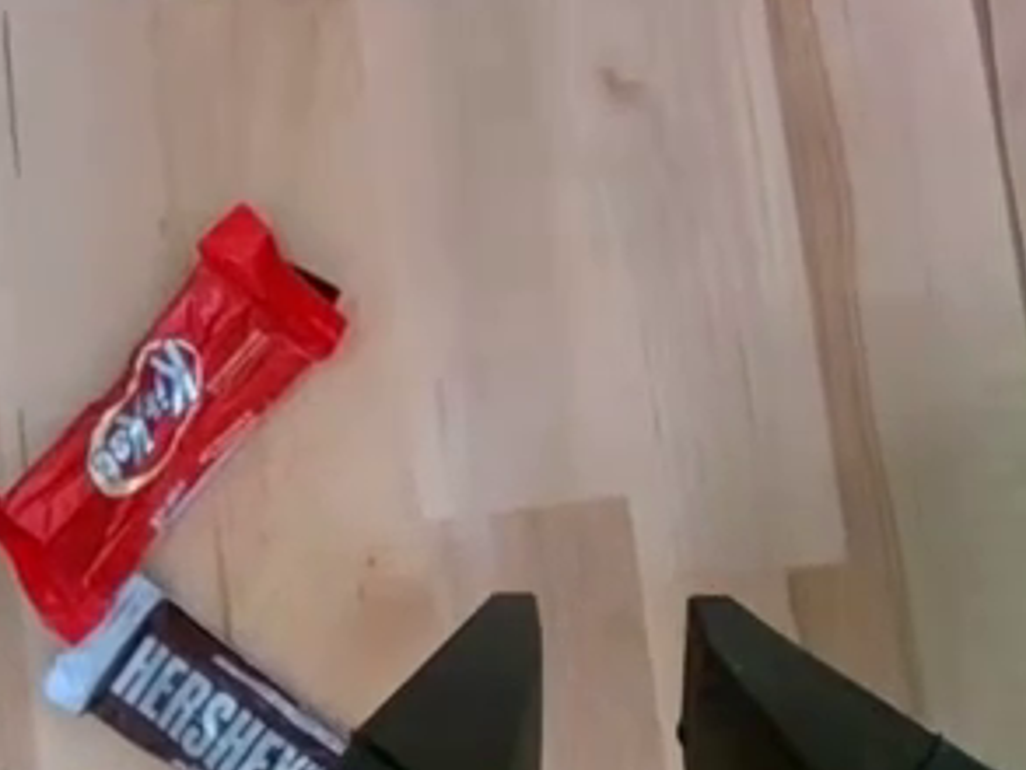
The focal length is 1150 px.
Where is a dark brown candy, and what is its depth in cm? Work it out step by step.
Pixel: (155, 677)
Opposite edges: (159, 758), (239, 656)
Apparent size = √((239 − 159)² + (758 − 656)²) = 130 px
True size ≈ 2.6 cm
Depth = focal length × true size / apparent size = 1150 × 2.6 / 130 = 23.0 cm
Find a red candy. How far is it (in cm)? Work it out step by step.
Pixel: (246, 330)
Opposite edges: (21, 579), (292, 267)
Apparent size = √((292 − 21)² + (579 − 267)²) = 413 px
True size ≈ 8.4 cm
Depth = focal length × true size / apparent size = 1150 × 8.4 / 413 = 23.4 cm
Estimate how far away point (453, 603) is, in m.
0.242
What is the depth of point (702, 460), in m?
0.240
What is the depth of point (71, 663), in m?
0.240
